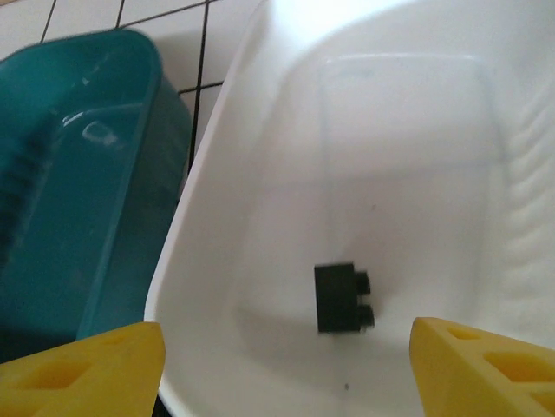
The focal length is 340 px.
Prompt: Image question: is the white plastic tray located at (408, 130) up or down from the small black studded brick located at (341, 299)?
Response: Up.

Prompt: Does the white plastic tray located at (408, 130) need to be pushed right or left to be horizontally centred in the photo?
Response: Left.

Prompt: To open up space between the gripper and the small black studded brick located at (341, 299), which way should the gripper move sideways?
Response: Left.

